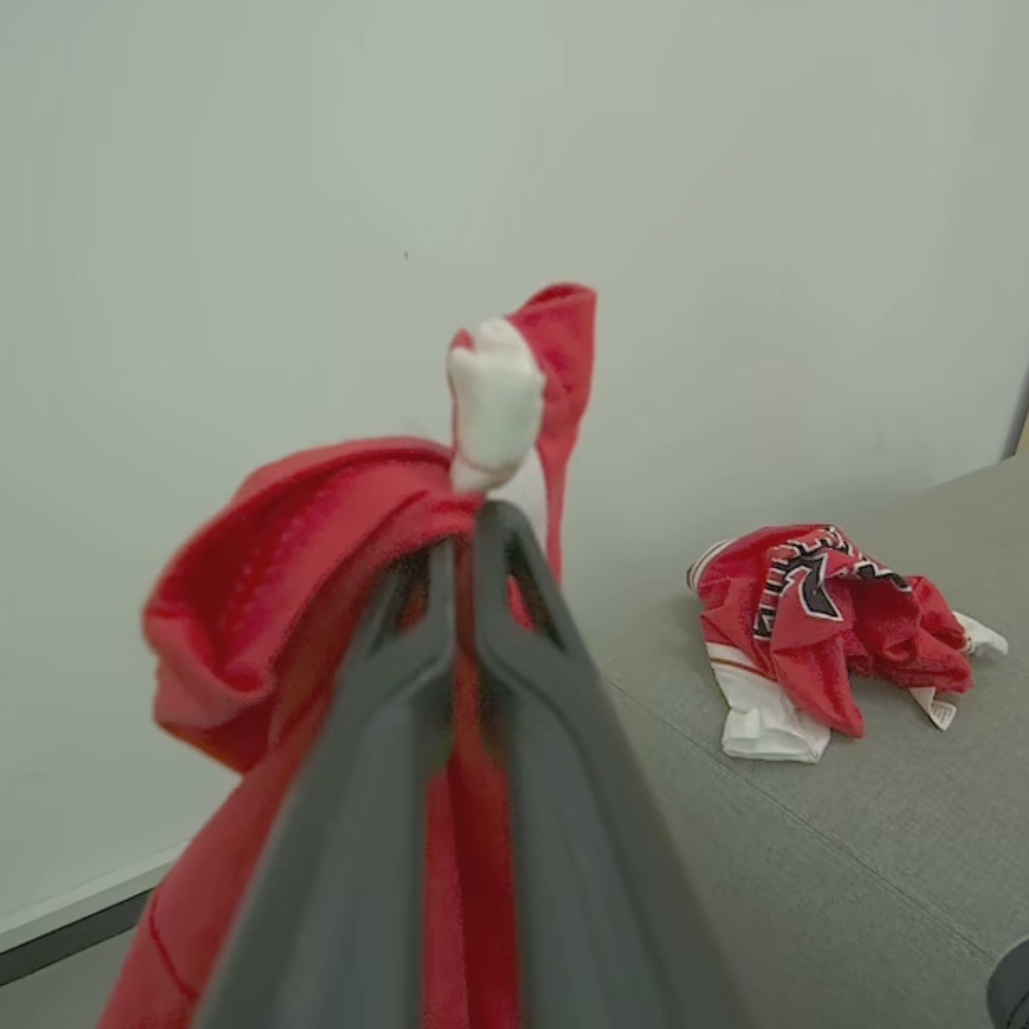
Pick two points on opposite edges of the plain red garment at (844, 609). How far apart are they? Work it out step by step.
Physical size ≈ 10.4 cm
Endpoints: (789, 698), (875, 562)
Size in pixels = √((875 - 789)² + (698 - 562)²) = 161 px
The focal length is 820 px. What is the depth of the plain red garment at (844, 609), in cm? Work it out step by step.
Depth = focal length · physical size / size in pixels = 820 · 10.4 / 161 = 53.0 cm
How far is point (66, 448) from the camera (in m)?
0.586
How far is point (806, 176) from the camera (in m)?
0.966
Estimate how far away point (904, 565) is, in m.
0.696
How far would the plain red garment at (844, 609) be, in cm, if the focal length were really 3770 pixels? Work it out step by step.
Depth = focal length · physical size / size in pixels = 3770 · 10.4 / 161 = 243.5 cm
